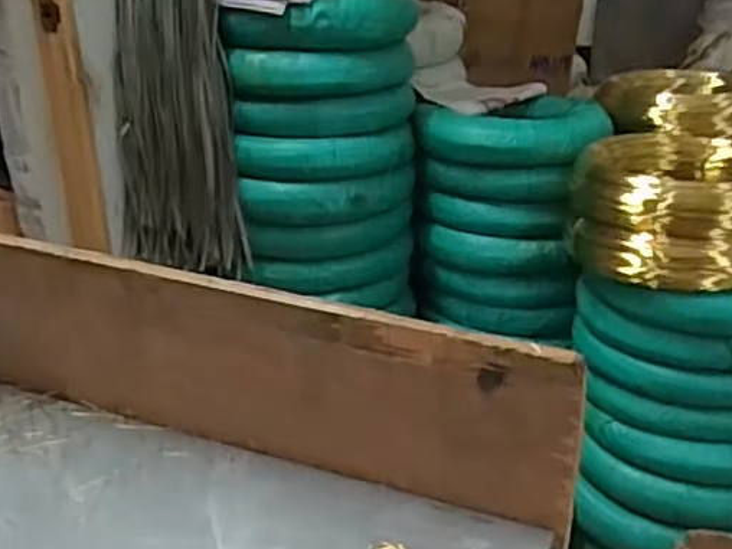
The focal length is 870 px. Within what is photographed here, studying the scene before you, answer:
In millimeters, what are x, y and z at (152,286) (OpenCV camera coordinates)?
(-165, 9, 685)

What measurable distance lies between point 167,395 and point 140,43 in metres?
1.057

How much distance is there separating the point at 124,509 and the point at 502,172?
1246 mm

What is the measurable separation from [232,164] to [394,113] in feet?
1.140

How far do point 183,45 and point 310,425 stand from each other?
112.6 cm

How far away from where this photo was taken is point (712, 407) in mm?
1540

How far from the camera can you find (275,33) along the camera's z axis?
163.9 cm

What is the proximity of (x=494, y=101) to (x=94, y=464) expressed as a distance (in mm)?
1511

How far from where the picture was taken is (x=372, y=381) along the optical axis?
642 mm

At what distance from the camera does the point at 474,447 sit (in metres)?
0.622

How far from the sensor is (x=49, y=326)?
0.771m

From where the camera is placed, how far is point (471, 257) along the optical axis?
6.099ft

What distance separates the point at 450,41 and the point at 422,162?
442 millimetres

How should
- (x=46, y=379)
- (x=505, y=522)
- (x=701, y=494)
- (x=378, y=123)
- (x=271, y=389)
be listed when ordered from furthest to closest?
(x=378, y=123)
(x=701, y=494)
(x=46, y=379)
(x=271, y=389)
(x=505, y=522)

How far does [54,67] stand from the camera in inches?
63.00

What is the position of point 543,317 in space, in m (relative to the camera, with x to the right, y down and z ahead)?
(0.384, 0.093, 1.842)

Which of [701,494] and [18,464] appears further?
[701,494]

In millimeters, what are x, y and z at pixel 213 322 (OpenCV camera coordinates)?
(-115, 37, 671)

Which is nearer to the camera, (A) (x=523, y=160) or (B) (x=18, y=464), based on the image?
(B) (x=18, y=464)

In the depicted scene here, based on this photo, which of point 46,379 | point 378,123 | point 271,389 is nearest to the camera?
point 271,389

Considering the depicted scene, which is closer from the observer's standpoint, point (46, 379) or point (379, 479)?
point (379, 479)

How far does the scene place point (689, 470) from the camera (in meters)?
1.567

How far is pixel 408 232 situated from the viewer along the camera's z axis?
1.964 m
